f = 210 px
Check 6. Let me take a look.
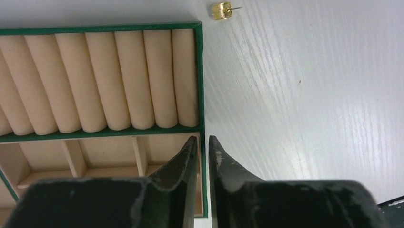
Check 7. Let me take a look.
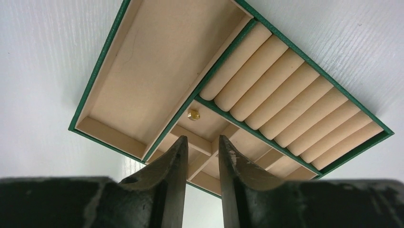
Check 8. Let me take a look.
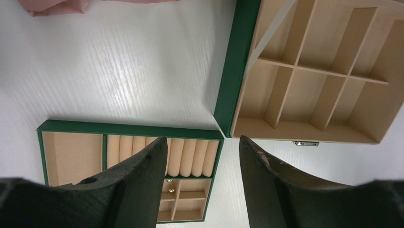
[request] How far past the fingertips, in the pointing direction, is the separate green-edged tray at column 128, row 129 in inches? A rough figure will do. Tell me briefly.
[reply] 3 in from the fingertips.
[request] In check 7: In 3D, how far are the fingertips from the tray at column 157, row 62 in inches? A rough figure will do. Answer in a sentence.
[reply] That's about 3 in.
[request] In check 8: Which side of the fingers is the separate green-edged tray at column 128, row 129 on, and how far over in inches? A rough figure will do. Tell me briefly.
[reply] Maybe 4 in left.
